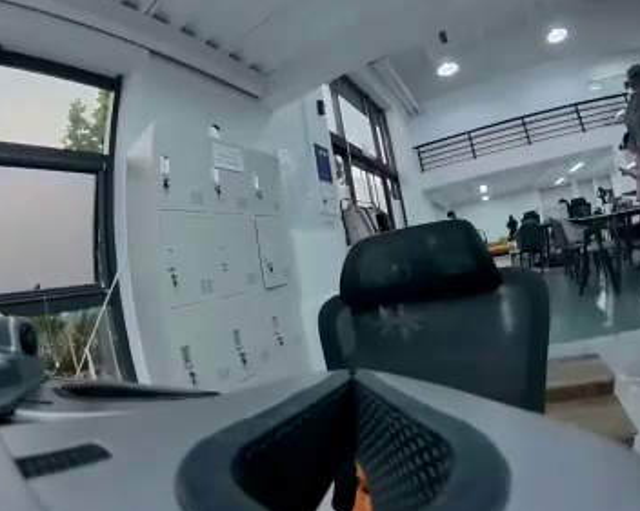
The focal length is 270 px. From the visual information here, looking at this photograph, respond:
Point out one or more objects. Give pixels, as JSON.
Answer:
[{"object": "orange bag", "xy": [357, 504]}]

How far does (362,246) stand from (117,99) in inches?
83.99

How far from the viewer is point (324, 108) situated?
3.338 metres

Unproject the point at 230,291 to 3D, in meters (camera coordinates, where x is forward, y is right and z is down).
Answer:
(1.441, -0.474, 0.192)

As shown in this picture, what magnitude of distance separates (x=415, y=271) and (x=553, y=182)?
18.079ft

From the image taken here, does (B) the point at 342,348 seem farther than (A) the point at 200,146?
No

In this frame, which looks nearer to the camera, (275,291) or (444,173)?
(275,291)

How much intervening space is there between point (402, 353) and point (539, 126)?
210.24 inches

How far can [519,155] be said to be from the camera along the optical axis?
3.833 metres

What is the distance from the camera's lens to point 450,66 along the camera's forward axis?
13.514 feet

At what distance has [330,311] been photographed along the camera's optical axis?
2.246ft

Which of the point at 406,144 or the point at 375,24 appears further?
the point at 406,144

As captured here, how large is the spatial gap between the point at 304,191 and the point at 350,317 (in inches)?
90.17

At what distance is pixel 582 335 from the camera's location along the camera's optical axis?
50.29 inches

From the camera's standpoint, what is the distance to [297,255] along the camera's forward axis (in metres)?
1.906

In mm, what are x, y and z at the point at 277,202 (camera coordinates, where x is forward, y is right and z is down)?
(1805, -285, -345)

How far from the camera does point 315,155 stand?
3.031 metres

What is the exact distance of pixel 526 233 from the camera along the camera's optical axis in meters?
3.344
